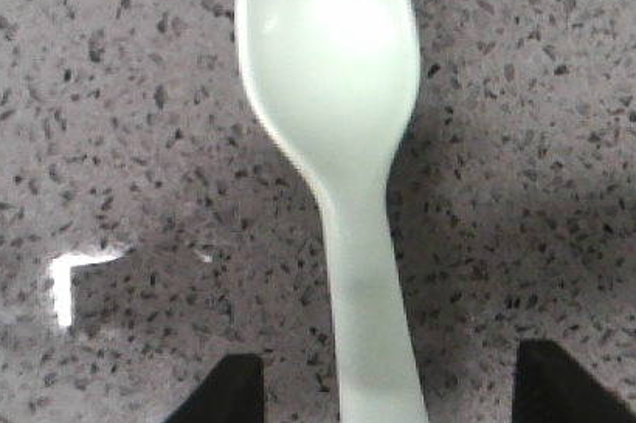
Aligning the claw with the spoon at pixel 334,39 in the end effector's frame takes 0.4 in left and 2.0 in up.
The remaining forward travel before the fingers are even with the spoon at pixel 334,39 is 1.5 in.
